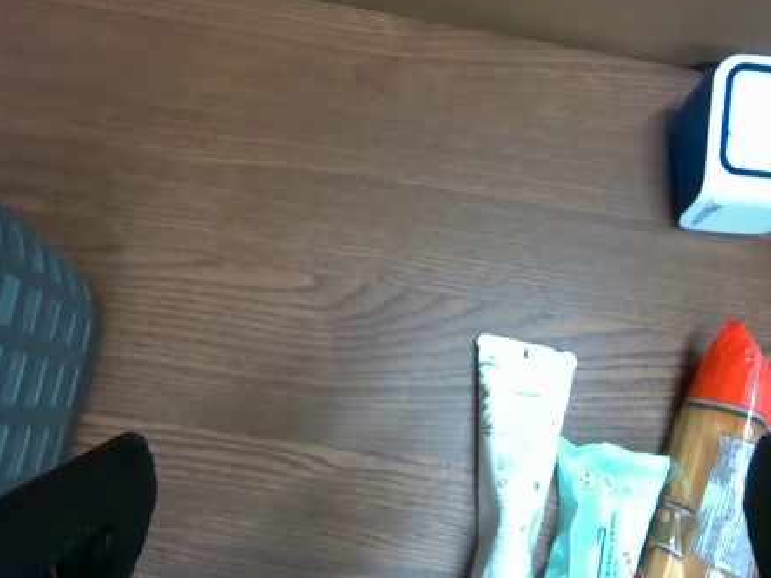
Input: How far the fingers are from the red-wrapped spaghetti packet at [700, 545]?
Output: Around 0.345 metres, I'd say.
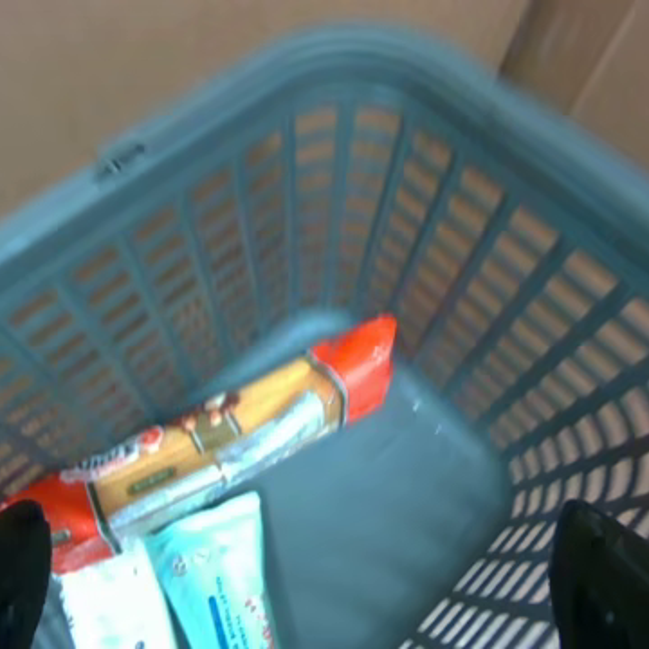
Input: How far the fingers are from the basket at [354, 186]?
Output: Around 0.304 metres, I'd say.
